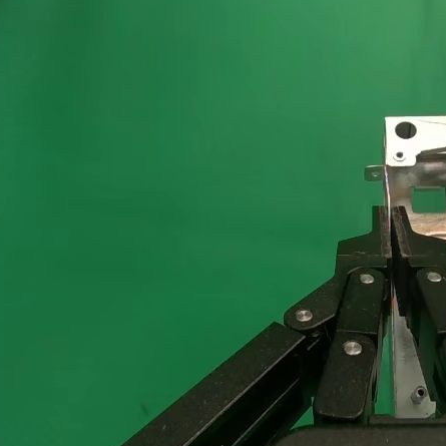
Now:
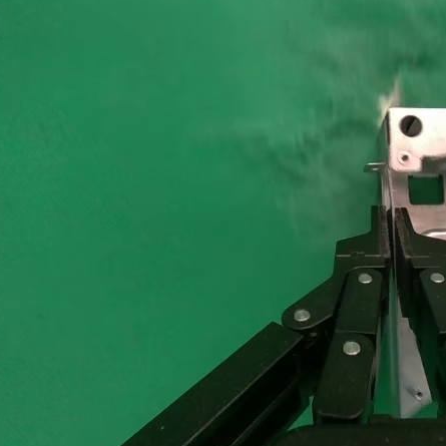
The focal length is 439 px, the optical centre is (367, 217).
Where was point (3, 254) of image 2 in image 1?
hidden
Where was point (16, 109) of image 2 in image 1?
[219, 326]
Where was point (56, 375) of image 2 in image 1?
out of view
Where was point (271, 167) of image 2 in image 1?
hidden
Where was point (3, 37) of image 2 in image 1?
[216, 284]
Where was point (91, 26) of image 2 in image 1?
[262, 277]
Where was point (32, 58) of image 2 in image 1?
[229, 296]
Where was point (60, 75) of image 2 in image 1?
[243, 306]
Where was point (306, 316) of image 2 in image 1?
on the gripper
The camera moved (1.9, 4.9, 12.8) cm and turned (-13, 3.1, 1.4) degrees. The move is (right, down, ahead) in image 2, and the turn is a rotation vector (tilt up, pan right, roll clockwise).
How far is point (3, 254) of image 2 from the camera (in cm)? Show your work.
In image 1: hidden, so can't triangulate
Depth by eye ≈ 15.7 cm
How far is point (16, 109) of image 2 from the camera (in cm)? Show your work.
In image 1: (219, 326)
Lens distortion: too large to triangulate
Depth by eye ≈ 16.0 cm
